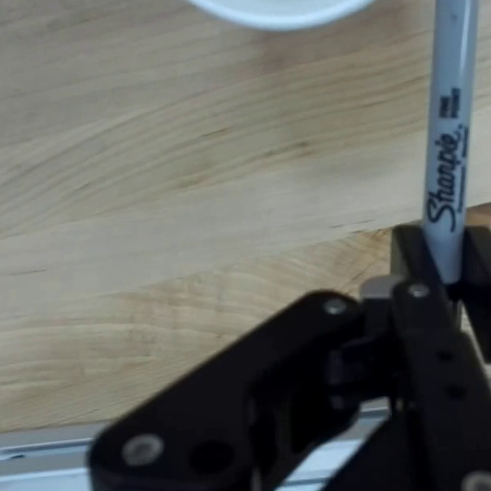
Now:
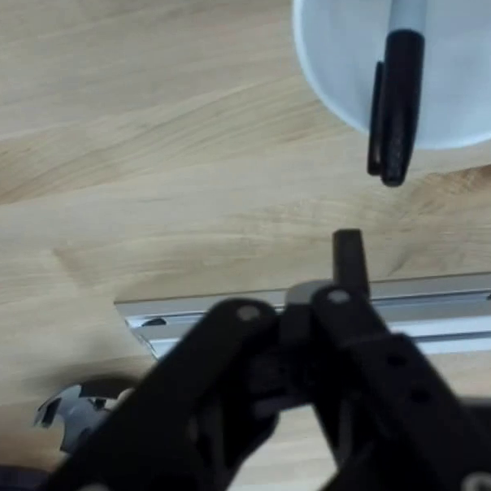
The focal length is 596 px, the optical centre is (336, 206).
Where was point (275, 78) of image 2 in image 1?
[166, 104]
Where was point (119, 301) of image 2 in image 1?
out of view
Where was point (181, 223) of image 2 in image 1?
[57, 308]
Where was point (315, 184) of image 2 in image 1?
[218, 249]
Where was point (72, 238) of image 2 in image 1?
out of view
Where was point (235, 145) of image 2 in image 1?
[121, 192]
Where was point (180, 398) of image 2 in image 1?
on the gripper
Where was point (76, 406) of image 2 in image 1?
out of view
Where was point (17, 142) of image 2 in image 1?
out of view
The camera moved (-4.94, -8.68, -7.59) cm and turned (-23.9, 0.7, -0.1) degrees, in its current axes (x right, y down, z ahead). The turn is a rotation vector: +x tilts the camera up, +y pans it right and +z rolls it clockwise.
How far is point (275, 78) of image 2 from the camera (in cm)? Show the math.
In image 1: (166, 104)
Lens distortion: small
With the camera's turn undone = (166, 104) rotated by (23.9, -0.7, 0.1) degrees = (126, -192)
Shift in y = -192 − 78 = -270 px
Pixels from centre = -192 − 206 = -398 px
Depth = (focal length × move down − pixels from centre × move ahead) / shift = (596 × (-8.68) − (-398) × (-7.59)) / (-270) = (-5173.28 − 3020.82) / (-270) = -8194.1 / (-270) = 30.3 cm
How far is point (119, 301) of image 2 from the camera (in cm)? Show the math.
In image 1: out of view, so can't triangulate
Estimated depth ≈ 42.8 cm
